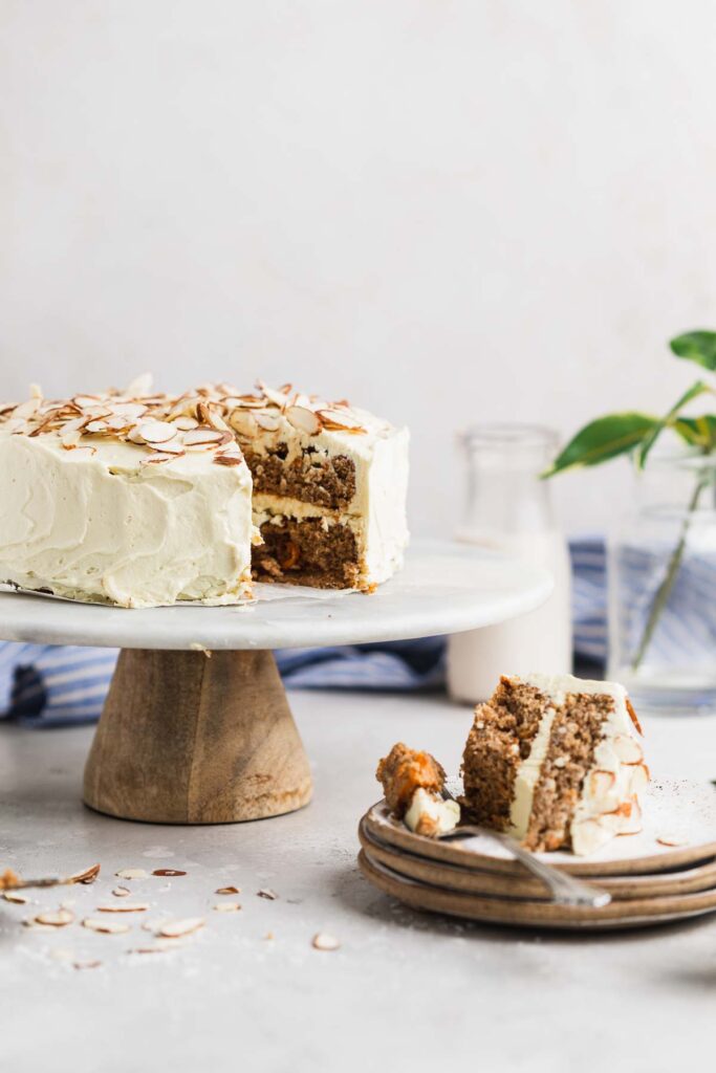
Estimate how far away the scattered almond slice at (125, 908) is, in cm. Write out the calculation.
Opposite edges: (97, 908), (147, 908)
True span ≈ 2.0 cm
Apparent span = 147 - 97 = 50 px
Focal length ≈ 2800 px
Distance from the camera = focal length * true span / apparent span = 2800 * 2.0 / 50 = 112.0 cm
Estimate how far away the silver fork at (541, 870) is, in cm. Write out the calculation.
Opposite edges: (441, 795), (609, 903)
True span ≈ 7.4 cm
Apparent span = sqrt((609 - 441)^2 + (903 - 795)^2) = 200 px
Distance from the camera = focal length * true span / apparent span = 2800 * 7.4 / 200 = 103.6 cm
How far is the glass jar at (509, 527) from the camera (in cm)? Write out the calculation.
Opposite edges: (488, 424), (486, 698)
True span ≈ 14.1 cm
Apparent span = sqrt((488 - 486)^2 + (698 - 424)^2) = 274 px
Distance from the camera = focal length * true span / apparent span = 2800 * 14.1 / 274 = 144.1 cm
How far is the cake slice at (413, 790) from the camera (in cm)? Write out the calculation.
Opposite edges: (397, 743), (437, 837)
True span ≈ 4.0 cm
Apparent span = sqrt((437 - 397)^2 + (837 - 743)^2) = 102 px
Distance from the camera = focal length * true span / apparent span = 2800 * 4.0 / 102 = 109.8 cm
